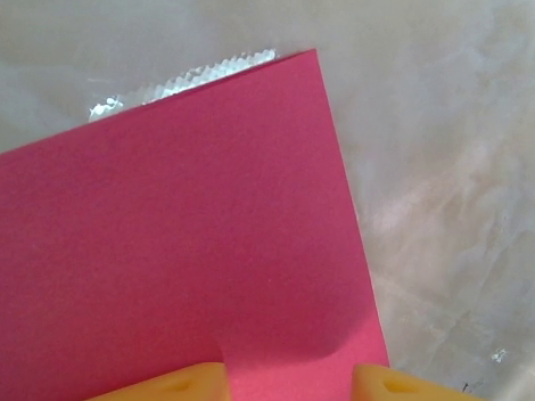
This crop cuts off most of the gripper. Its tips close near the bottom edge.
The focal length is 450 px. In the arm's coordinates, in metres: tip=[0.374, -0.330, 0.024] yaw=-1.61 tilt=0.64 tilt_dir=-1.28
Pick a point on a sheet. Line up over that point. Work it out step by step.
Sheet: at (156, 250)
Where the gripper would land: (272, 370)
Gap right in the image ≈ -0.023 m
Gap up in the image ≈ 0.032 m
Image right, in the arm's axes = (cos(yaw), sin(yaw)) = (cos(-1.61), sin(-1.61)) = (-0.039, -0.999)
Image up, in the arm's axes = (-sin(yaw), cos(yaw)) = (0.999, -0.039)
Move = gap right × image right + gap up × image up = -0.023 × (-0.039, -0.999) + 0.032 × (0.999, -0.039) = (0.033, 0.022) m
New position = tip + move = (0.374, -0.330) + (0.033, 0.022) = (0.407, -0.308) m
Distance to move = √(0.033² + 0.022²) = 0.040 m
Lined up already (within 0.02 m)? 0.040 ≥ 0.02, so no
